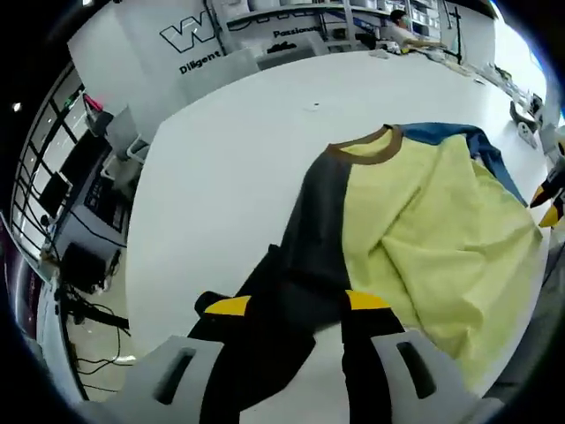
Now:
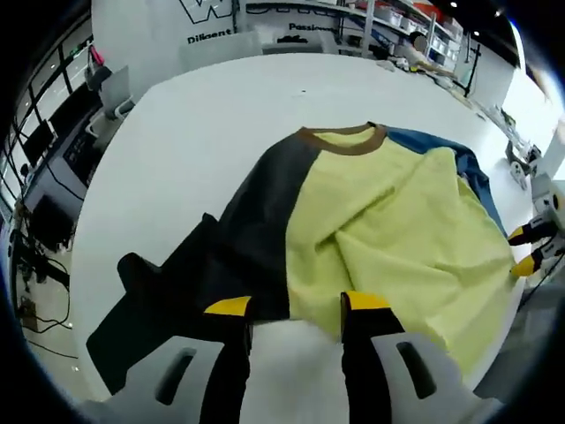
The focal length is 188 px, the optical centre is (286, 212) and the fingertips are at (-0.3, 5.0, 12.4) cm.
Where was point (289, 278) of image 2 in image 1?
[352, 284]
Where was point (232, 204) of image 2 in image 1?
[292, 232]
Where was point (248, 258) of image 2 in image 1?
[320, 277]
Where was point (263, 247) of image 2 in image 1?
[329, 265]
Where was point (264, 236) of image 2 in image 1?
[327, 255]
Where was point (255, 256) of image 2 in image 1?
[325, 274]
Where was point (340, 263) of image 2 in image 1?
[389, 263]
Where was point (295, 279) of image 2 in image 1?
[357, 283]
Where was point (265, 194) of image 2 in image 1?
[316, 218]
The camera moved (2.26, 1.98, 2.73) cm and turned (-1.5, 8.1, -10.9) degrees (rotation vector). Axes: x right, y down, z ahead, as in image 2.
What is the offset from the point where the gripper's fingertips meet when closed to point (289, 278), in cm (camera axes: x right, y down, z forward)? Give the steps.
Match in image 1: (352, 284)
Lens distortion: too large to triangulate
Estimated depth ~ 13.3 cm
Right of the camera ~ 0.2 cm
Down from the camera ~ 4.9 cm
Offset = (right, down, depth) - fingertips = (0.2, 4.9, 13.3) - (-0.3, 5.0, 12.4) = (0.5, -0.1, 0.9) cm
Between the fingers? maybe
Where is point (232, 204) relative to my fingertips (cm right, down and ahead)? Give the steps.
Match in image 1: (292, 232)
Lens distortion: too large to triangulate
Estimated depth ~ 16.4 cm
Right of the camera ~ -4.9 cm
Down from the camera ~ -0.7 cm
Offset = (right, down, depth) - fingertips = (-4.9, -0.7, 16.4) - (-0.3, 5.0, 12.4) = (-4.6, -5.7, 4.0) cm
Between the fingers? no
